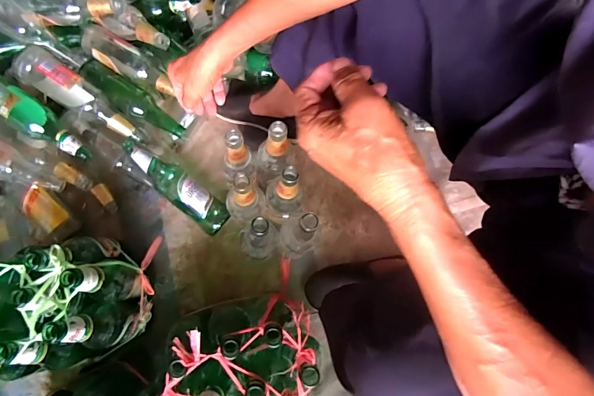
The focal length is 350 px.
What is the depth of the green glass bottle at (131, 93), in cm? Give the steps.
Edge pixels: (82, 65), (180, 138)
Real span ≈ 25.6 cm
Span in the image = √((180 − 82)² + (138 − 65)²) = 122 px
Depth = focal length × real span ÷ span in the image = 350 × 25.6 ÷ 122 = 73.4 cm
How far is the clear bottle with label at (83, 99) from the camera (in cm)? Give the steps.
Edge pixels: (14, 61), (139, 135)
Real span ≈ 29.6 cm
Span in the image = √((139 − 14)² + (135 − 61)²) = 145 px
Depth = focal length × real span ÷ span in the image = 350 × 29.6 ÷ 145 = 71.4 cm
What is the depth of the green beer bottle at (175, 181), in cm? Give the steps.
Edge pixels: (123, 143), (224, 225)
Real span ≈ 26.6 cm
Span in the image = √((224 − 123)² + (225 − 143)²) = 130 px
Depth = focal length × real span ÷ span in the image = 350 × 26.6 ÷ 130 = 71.6 cm
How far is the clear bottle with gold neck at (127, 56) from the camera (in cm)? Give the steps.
Edge pixels: (82, 34), (172, 90)
Real span ≈ 23.0 cm
Span in the image = √((172 − 82)² + (90 − 34)²) = 106 px
Depth = focal length × real span ÷ span in the image = 350 × 23.0 ÷ 106 = 75.9 cm
